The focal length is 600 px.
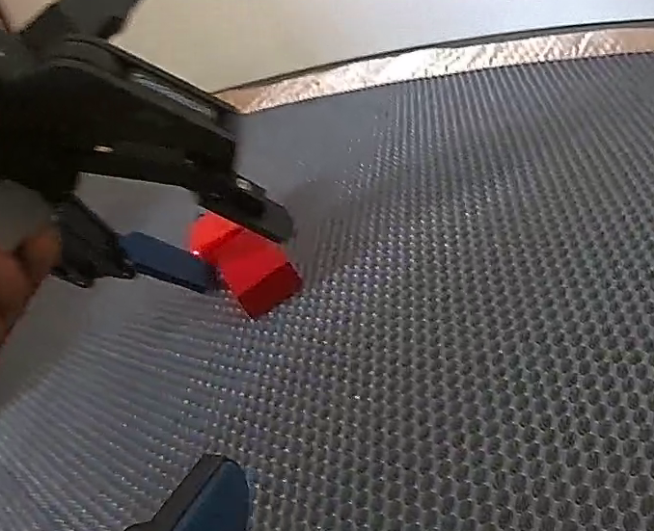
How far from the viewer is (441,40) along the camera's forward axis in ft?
1.798

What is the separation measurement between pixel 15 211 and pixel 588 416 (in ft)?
0.755

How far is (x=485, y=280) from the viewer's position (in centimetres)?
26.0

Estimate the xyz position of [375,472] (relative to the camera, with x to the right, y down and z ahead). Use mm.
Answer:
(16, 76, 210)

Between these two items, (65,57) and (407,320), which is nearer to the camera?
(65,57)

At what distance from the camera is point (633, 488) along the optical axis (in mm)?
158

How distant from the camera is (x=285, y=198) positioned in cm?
40.3

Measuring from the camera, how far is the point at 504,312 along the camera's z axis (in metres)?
0.241

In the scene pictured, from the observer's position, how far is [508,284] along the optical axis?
0.252 m

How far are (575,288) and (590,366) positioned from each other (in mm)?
42

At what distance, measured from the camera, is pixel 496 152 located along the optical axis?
0.342m

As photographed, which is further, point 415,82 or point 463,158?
point 415,82

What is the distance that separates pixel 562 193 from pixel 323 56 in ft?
1.401

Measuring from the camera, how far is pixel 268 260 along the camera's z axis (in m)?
0.310

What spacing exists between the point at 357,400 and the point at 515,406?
6.8 cm

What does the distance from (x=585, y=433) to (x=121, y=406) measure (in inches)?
9.44

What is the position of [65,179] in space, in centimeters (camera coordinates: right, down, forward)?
(-11.2, -3.5, 23.1)

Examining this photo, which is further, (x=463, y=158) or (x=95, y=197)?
(x=95, y=197)

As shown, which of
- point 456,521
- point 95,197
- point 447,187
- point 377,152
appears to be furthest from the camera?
point 95,197

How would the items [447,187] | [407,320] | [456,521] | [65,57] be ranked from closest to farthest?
[456,521] → [65,57] → [407,320] → [447,187]

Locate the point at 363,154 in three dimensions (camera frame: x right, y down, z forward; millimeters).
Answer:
(23, -76, 407)

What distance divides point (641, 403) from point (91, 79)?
237 millimetres

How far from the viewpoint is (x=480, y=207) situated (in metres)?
0.305
